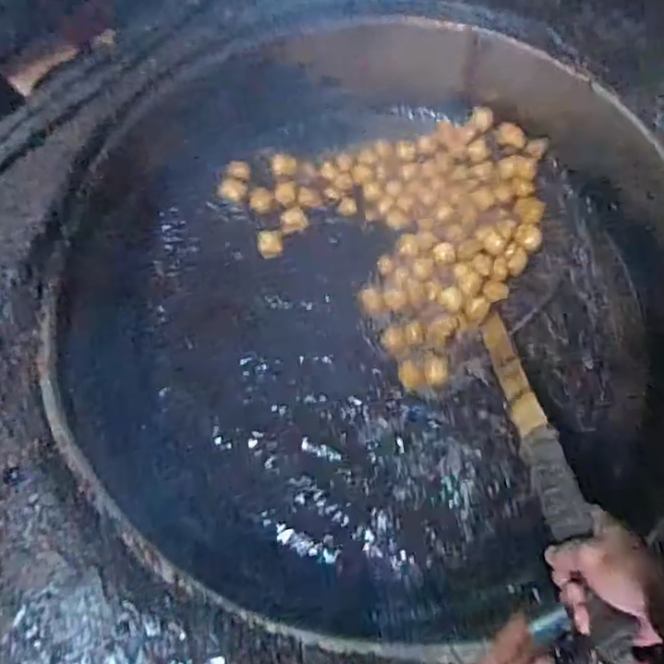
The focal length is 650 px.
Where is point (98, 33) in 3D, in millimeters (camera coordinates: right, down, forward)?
(-317, -415, 878)

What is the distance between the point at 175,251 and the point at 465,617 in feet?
2.137

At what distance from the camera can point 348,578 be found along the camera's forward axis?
0.890 meters

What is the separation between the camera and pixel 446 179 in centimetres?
106.0

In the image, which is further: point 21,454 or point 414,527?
point 414,527

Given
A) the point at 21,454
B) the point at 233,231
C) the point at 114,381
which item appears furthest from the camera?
the point at 233,231

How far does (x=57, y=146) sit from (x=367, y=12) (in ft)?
1.578

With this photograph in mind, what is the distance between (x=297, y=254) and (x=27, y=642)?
0.599 meters

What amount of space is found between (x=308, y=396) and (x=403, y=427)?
142 mm

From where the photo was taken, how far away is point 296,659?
649 mm

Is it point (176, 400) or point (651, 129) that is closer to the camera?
point (651, 129)

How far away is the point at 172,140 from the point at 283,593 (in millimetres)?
664

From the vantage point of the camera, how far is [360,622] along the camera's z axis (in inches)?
34.15

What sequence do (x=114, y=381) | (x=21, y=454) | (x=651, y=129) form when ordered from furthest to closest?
(x=114, y=381), (x=651, y=129), (x=21, y=454)

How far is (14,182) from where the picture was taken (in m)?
0.807

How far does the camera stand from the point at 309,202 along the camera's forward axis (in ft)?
3.469

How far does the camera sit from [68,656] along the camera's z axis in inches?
25.10

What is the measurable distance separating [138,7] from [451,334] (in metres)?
0.652

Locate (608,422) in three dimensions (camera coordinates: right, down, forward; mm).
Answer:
(401, 123, 935)

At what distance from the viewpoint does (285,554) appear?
35.51 inches

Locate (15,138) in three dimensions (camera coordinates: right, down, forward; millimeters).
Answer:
(-385, -245, 814)

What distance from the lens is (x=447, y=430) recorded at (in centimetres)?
93.9

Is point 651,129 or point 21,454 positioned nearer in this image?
point 21,454
